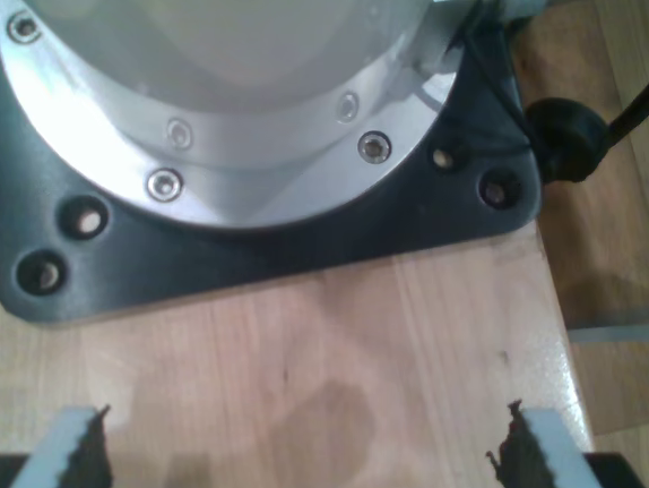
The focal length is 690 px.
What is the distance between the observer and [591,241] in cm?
94.2

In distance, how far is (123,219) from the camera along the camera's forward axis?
0.584 ft

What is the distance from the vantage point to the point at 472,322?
7.35 inches

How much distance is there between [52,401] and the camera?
175mm

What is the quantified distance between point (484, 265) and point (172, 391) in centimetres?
8.9

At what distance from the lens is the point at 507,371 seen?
0.609 feet

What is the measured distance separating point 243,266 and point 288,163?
29mm

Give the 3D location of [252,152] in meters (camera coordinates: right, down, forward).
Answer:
(-0.017, -0.021, 0.162)

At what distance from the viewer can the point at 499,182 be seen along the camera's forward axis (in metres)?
0.19

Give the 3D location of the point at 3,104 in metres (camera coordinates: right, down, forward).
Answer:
(-0.083, -0.036, 0.179)

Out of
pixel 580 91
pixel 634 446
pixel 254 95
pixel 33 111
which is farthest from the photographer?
pixel 580 91

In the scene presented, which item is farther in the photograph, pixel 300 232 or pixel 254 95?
pixel 300 232

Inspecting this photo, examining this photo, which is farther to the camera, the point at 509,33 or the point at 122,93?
the point at 509,33

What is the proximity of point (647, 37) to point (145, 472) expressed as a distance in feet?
3.38

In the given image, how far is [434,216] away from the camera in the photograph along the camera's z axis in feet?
0.61

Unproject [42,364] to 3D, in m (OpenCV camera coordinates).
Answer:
(-0.071, 0.030, 0.176)

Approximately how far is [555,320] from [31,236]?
139 millimetres

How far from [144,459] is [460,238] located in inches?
3.92

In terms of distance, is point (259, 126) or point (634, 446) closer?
point (259, 126)

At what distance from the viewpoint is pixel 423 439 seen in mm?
181

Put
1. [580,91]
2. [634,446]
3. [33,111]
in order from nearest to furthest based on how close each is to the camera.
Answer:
[33,111]
[634,446]
[580,91]

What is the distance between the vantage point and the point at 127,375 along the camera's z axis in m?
0.18

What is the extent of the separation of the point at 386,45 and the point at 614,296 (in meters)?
0.89
